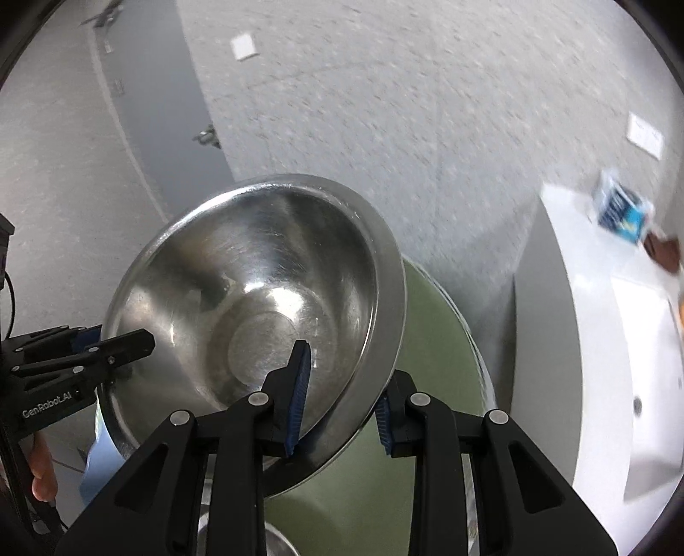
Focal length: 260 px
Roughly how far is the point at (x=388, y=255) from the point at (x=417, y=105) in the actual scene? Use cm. 67.3 centimeters
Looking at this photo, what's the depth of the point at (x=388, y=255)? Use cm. 11.4 centimeters
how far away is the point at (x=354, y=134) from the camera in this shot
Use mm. 708 millimeters
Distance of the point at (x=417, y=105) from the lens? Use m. 0.565 meters
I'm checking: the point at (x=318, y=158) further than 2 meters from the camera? no
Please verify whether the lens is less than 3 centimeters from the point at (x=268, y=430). no
